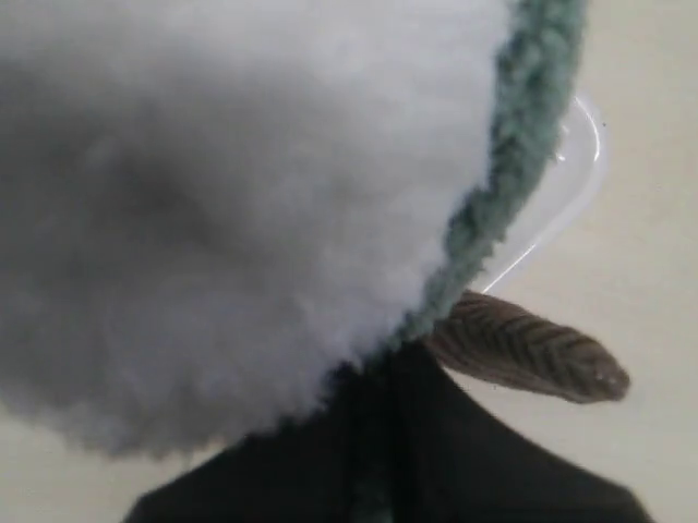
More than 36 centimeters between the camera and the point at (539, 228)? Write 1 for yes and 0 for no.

0

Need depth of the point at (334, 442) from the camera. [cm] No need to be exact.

7

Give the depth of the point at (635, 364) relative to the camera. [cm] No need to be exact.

25

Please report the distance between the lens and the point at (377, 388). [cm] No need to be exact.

10

